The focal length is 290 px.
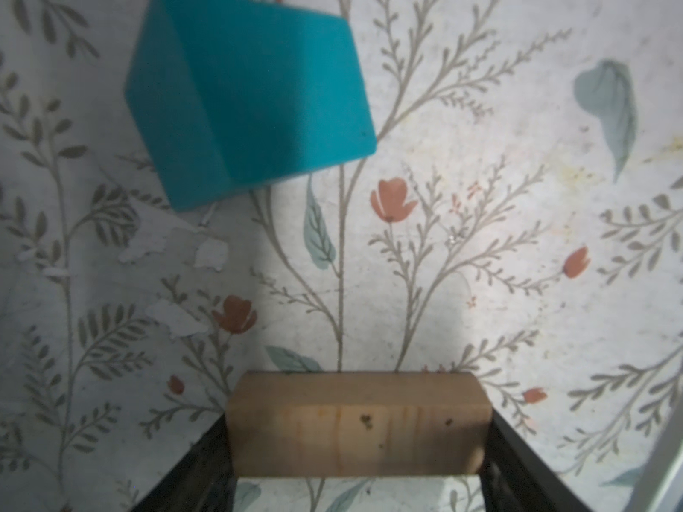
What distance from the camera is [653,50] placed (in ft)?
0.22

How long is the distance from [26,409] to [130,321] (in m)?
0.05

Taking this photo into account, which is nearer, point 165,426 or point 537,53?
point 537,53

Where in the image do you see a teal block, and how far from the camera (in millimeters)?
[249, 101], 52 millimeters

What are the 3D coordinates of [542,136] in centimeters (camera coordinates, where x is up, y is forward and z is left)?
(2.9, 7.3, -5.3)

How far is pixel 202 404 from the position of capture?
0.10 metres

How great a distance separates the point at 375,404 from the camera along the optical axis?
0.08 metres

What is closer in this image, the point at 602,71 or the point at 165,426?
the point at 602,71

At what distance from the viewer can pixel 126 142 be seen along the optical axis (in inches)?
3.09

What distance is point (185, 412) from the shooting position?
0.10m

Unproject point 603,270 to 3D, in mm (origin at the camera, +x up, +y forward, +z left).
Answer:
(-4, 81, -78)

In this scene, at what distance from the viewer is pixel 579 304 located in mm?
84

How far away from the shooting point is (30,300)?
0.09 meters

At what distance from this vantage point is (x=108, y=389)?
100 millimetres

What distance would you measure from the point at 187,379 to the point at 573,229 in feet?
0.41

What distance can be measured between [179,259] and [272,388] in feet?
0.15

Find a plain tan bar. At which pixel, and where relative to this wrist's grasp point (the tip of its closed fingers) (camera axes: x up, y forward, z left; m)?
[358, 425], offset (0.005, -0.011, 0.000)

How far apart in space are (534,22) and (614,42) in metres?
0.02
